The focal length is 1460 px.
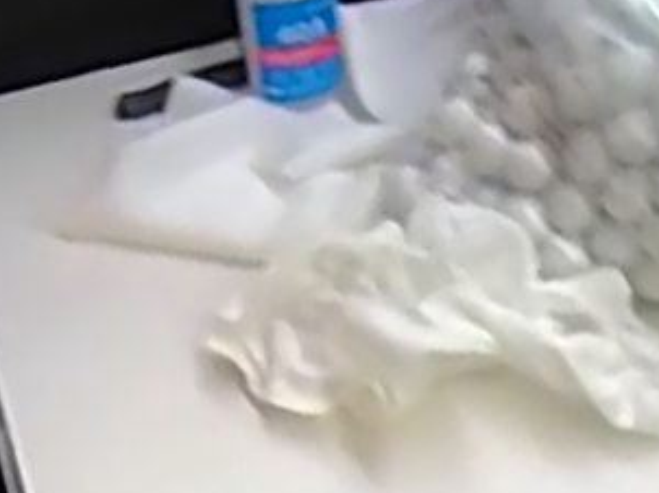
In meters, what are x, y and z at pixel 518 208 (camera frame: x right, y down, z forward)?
(0.058, -0.012, 0.446)

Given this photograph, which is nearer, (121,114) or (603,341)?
(603,341)

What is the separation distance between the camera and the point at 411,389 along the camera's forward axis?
40.9 cm

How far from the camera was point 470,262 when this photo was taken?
0.429 metres

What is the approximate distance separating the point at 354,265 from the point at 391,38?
0.174 metres

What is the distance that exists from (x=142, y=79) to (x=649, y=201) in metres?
0.219

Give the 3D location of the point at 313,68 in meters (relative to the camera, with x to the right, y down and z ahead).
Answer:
(-0.006, -0.066, 0.541)

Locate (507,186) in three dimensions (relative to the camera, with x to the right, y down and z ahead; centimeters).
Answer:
(5.5, -1.9, 45.4)

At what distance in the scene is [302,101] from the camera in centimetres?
54.9

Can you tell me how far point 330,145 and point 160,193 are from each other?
2.35 inches

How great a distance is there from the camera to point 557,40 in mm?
441

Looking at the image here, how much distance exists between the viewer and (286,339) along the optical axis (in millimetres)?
435

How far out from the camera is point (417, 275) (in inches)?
16.78

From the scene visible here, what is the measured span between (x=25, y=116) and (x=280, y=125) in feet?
0.325

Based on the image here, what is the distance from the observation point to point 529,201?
0.448 meters

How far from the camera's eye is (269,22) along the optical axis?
1.693 ft

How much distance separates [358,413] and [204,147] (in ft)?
0.428

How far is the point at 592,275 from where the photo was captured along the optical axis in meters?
0.437

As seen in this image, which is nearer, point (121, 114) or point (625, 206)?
point (625, 206)

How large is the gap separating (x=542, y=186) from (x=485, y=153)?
24mm
